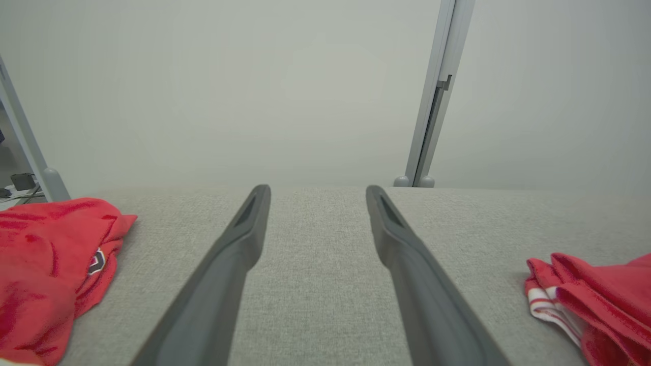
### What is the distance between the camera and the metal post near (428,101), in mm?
Around 593 mm.

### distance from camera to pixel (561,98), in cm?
58.4 cm from the camera.

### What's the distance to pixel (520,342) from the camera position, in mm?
It's about 168 mm away.

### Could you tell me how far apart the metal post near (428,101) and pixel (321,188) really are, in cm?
It's about 39.4 cm.

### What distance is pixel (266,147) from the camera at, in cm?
Looks like 63.7 cm.

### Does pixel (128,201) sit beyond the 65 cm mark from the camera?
nope

